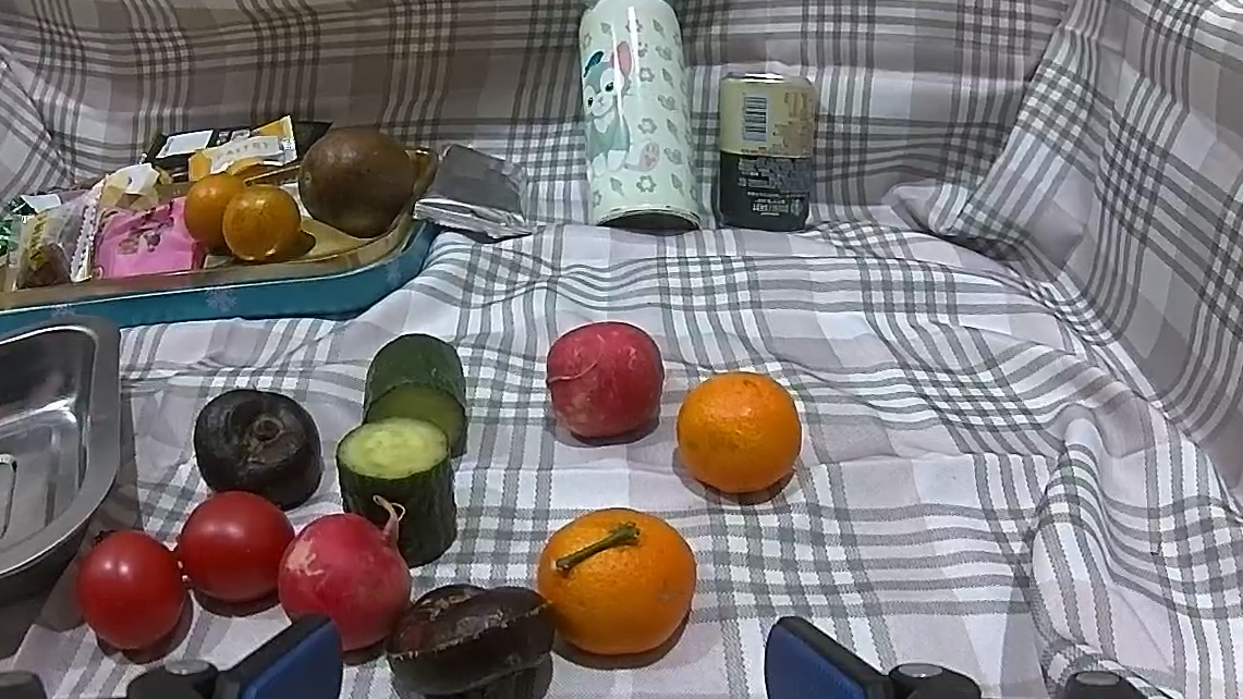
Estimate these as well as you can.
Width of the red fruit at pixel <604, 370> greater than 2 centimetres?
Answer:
Yes
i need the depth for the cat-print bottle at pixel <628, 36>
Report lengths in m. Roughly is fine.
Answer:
~0.44 metres
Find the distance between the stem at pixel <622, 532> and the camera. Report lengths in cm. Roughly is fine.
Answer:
~20 centimetres
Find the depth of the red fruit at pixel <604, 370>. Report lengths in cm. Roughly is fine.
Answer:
~27 centimetres
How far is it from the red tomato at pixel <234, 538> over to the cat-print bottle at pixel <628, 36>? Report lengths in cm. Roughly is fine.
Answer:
~37 centimetres
